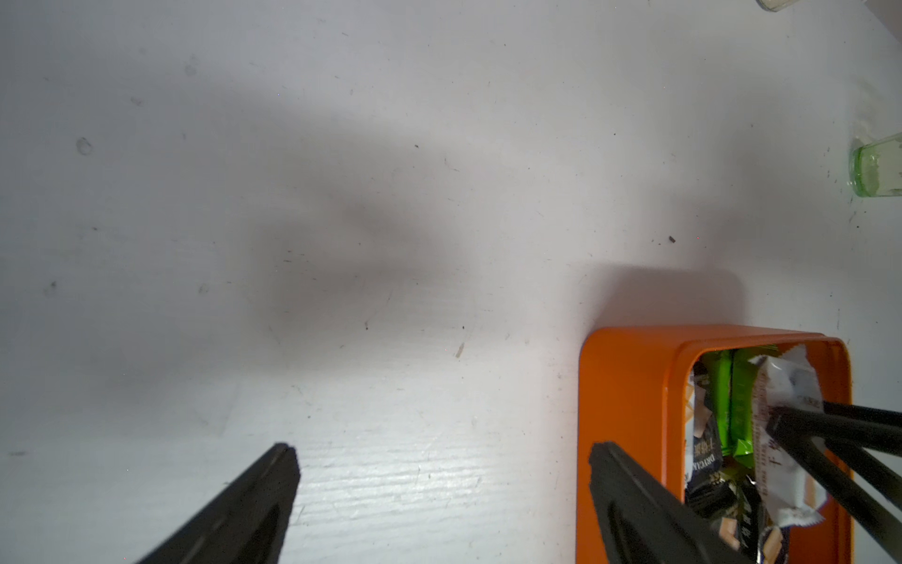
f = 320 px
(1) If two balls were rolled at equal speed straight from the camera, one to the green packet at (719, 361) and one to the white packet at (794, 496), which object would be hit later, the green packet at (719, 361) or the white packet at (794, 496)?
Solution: the green packet
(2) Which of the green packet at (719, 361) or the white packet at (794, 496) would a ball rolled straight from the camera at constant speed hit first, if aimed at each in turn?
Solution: the white packet
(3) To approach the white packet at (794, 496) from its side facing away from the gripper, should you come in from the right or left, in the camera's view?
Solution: right
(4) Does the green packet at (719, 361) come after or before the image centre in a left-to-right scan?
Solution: after
